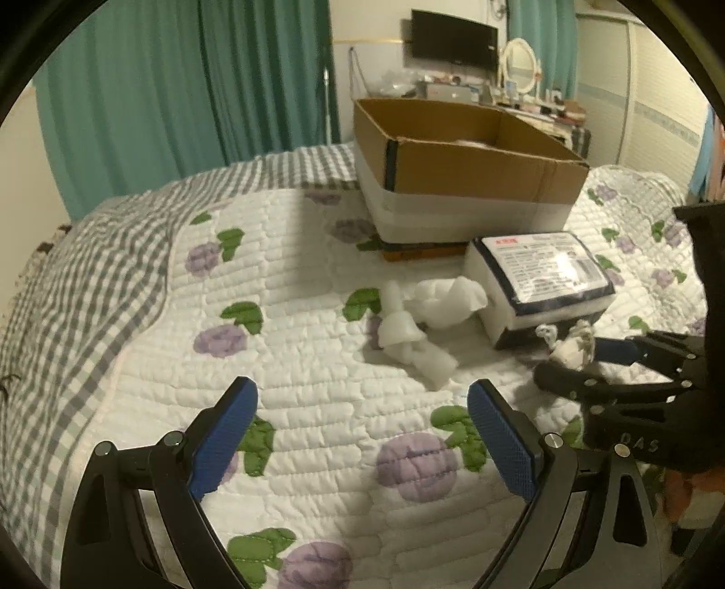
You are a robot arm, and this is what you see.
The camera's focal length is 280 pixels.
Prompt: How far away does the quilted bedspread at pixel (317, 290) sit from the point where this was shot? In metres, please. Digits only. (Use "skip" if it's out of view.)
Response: 0.228

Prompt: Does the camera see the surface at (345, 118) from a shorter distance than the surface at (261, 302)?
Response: No.

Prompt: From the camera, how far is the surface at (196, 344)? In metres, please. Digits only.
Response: 0.197

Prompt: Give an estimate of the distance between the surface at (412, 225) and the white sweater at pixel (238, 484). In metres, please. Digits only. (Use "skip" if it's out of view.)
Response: skip

